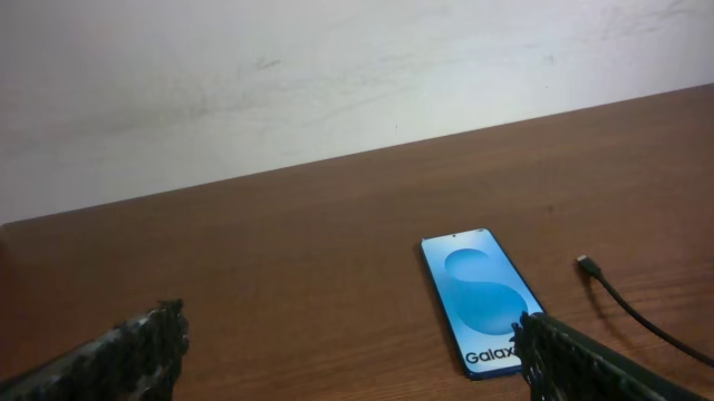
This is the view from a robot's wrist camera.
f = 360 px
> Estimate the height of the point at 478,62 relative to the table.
Its height is 114 millimeters.
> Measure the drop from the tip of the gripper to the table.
I'd estimate 172 millimeters.
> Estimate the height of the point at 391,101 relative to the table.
It's 78 millimeters up.
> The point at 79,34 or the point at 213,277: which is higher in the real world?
The point at 79,34 is higher.
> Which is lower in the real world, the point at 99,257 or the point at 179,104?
It's the point at 99,257.
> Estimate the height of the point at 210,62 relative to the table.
It's 189 millimeters up.
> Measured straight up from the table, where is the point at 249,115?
It's 101 millimeters up.
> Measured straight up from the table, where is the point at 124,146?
Its height is 93 millimeters.
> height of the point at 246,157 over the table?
It's 32 millimeters up.
